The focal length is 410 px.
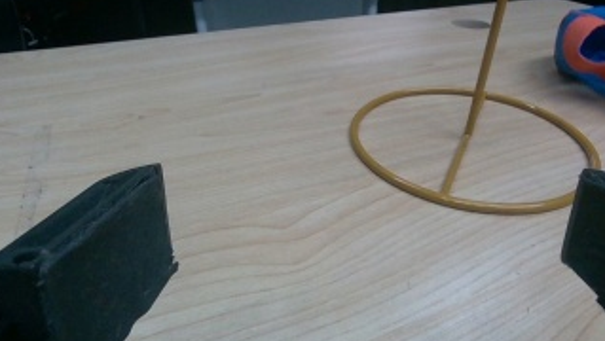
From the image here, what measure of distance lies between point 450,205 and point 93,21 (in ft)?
5.912

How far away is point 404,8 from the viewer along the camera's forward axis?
244.0 centimetres

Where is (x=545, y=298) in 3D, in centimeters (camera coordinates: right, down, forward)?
(10.2, 5.4, 16.7)

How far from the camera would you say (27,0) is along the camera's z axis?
167.1 centimetres

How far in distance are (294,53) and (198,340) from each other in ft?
1.087

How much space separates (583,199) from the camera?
83 mm

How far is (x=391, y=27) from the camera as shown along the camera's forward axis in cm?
51.3

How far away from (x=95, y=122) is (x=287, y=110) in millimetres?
141

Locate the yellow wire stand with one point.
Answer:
[475,114]

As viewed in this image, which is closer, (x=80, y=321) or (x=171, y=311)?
(x=80, y=321)

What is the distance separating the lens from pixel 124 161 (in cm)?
26.4

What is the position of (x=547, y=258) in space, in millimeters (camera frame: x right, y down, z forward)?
(115, 41, 185)

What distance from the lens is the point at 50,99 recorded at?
0.347m

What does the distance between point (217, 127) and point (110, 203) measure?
23.0 cm

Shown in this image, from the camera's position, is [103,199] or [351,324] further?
[351,324]

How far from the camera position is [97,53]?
1.449ft

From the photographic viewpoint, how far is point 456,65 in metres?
0.401
